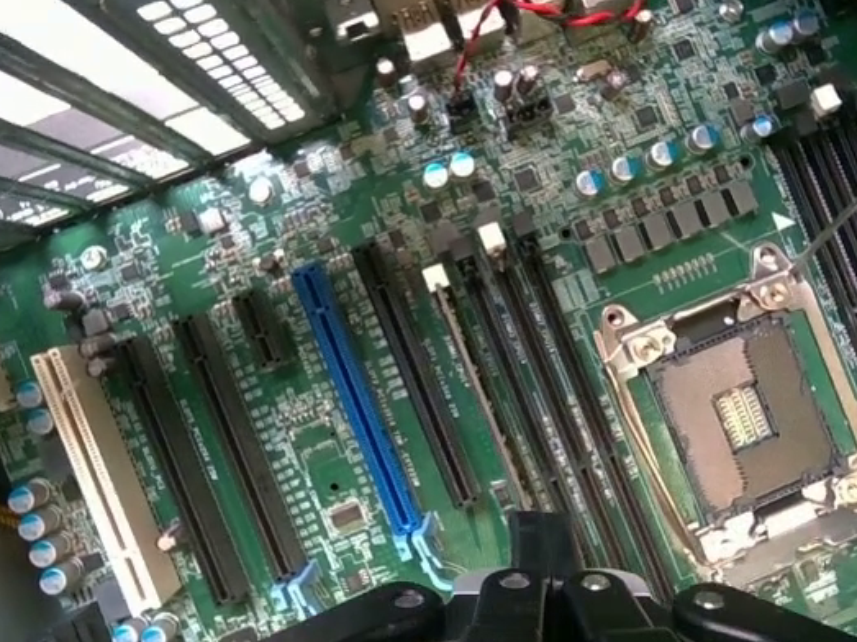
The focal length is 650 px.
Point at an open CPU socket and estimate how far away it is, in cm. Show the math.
Position in the image: (748, 418)
Edge pixels: (695, 307), (803, 553)
Size in pixels = √((803 - 695)² + (553 - 307)²) = 269 px
Actual size ≈ 8.6 cm
Distance from the camera = focal length · actual size / size in pixels = 650 · 8.6 / 269 = 20.8 cm
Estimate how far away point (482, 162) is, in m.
0.217
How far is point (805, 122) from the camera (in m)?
0.200
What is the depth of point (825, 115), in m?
0.204
